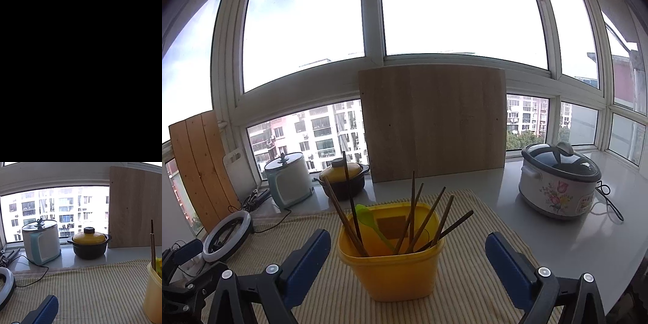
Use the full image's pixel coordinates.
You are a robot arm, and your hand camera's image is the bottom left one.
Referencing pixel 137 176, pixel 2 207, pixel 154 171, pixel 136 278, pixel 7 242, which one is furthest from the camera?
pixel 7 242

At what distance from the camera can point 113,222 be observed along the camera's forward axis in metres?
0.66

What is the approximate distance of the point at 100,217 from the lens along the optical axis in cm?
75.7

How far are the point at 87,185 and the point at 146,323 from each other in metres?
0.65

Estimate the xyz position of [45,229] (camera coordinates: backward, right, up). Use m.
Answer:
(-0.540, -0.143, 0.056)

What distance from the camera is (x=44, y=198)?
2.307ft

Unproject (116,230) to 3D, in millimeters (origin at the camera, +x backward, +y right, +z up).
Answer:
(-669, 174, 66)

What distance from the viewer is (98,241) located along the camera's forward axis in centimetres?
57.8

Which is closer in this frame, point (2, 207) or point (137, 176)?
point (137, 176)

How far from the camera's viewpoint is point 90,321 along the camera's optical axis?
303 millimetres

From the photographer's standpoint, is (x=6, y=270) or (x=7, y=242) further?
(x=7, y=242)

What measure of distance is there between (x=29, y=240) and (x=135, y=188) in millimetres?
528

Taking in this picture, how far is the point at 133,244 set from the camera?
0.70 meters

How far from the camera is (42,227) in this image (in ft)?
1.82

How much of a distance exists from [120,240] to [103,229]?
0.14 m

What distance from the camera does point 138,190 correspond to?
0.60m

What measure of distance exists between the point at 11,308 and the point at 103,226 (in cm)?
61.8
